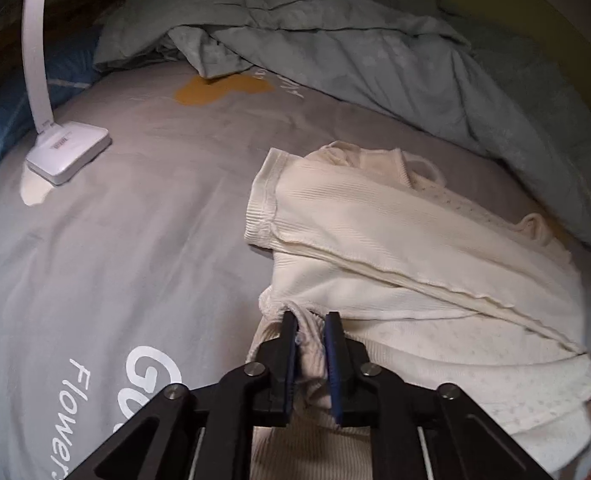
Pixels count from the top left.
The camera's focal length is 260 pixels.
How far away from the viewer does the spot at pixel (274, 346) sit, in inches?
3.7
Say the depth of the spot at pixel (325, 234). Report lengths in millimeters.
171
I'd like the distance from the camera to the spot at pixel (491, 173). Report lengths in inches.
12.8
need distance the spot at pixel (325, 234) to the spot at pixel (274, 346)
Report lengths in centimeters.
9.3
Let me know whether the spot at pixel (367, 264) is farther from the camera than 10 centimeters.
Yes.
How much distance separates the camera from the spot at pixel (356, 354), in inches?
3.4
